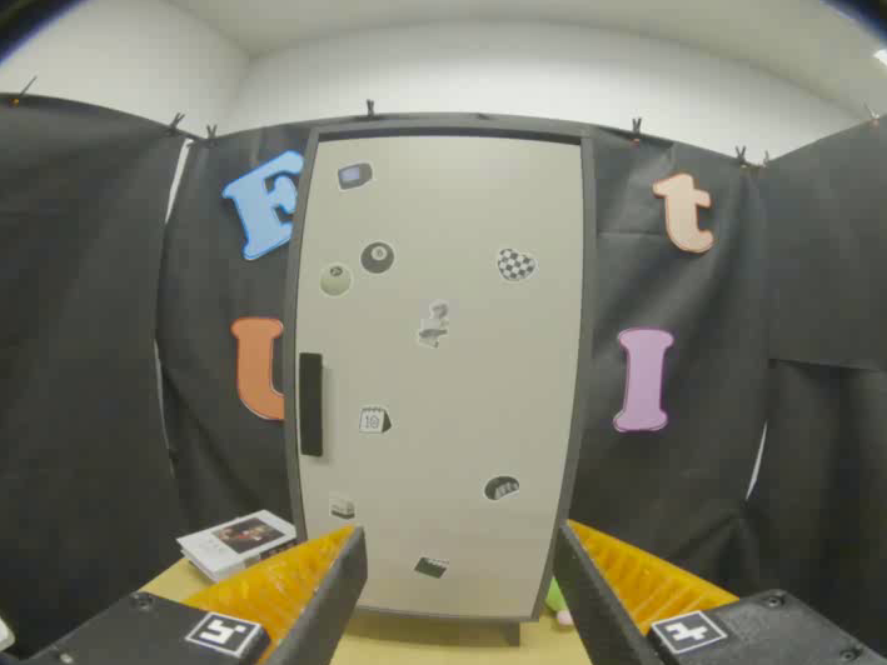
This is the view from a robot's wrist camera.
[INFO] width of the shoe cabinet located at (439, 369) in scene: 36.3 cm
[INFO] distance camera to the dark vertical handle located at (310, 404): 51.3 cm
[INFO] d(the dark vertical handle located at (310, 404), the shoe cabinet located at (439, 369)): 17.7 cm
